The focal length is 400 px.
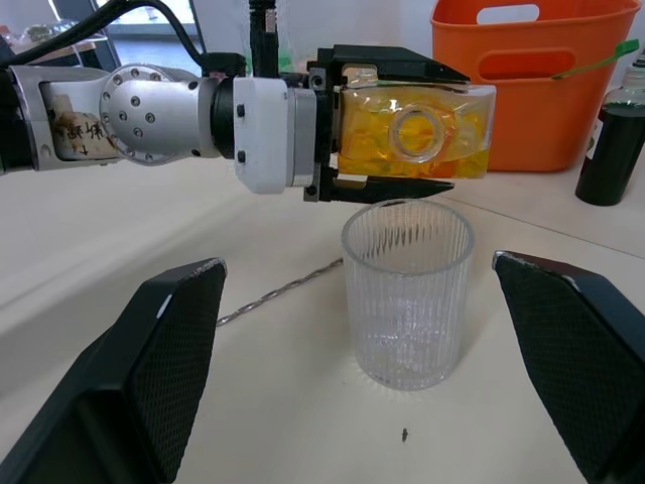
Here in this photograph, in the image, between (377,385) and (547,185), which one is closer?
(377,385)

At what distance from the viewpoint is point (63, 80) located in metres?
0.217

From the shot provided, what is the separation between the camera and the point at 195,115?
0.205m

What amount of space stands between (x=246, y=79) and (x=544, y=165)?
335 mm

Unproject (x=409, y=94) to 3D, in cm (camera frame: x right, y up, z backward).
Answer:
(4.3, 7.3, -19.7)

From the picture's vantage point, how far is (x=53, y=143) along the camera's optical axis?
0.737 feet

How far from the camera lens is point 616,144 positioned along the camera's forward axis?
31.8cm

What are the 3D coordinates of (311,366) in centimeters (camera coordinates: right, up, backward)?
(-0.7, -8.0, -25.1)

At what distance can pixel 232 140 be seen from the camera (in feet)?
0.698

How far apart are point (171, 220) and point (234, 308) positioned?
6.38 inches

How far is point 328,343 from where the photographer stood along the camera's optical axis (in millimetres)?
264

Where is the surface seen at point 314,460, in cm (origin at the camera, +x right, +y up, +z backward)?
(-0.4, -11.5, -20.5)

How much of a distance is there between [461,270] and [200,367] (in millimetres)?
133

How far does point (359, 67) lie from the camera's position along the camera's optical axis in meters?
0.203

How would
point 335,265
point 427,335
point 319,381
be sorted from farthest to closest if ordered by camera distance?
point 335,265 > point 319,381 > point 427,335

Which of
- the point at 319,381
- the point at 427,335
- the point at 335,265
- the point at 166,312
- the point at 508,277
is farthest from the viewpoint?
the point at 335,265

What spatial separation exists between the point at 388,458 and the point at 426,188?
14.5 centimetres

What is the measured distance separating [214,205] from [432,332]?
0.300 meters

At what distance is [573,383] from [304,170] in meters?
0.157

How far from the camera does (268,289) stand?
31.1 centimetres

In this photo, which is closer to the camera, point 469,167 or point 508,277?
point 508,277

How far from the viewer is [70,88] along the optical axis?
215 mm
